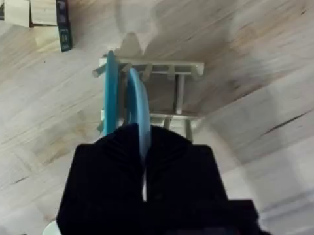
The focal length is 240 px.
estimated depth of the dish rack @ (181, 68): 285 millimetres
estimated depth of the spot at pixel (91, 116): 332 millimetres
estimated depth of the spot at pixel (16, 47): 303 millimetres
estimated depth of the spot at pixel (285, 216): 370 millimetres
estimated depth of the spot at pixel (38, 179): 380 millimetres
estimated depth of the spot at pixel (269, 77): 298 millimetres
